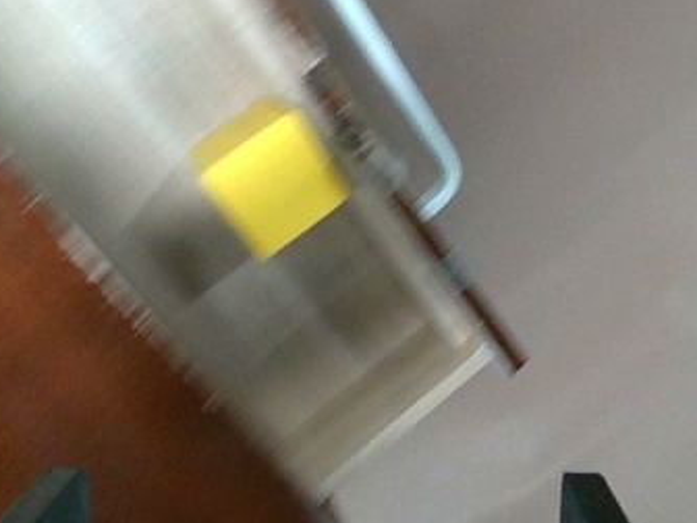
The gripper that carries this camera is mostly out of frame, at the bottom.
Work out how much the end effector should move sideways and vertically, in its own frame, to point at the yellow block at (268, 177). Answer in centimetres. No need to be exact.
To center the yellow block at (268, 177) on the tool axis, the gripper moves 4 cm to the left and 6 cm up.
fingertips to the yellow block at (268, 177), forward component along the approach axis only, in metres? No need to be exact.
In the pointing direction, the distance still to close between the jaws and the yellow block at (268, 177) is 0.20 m.
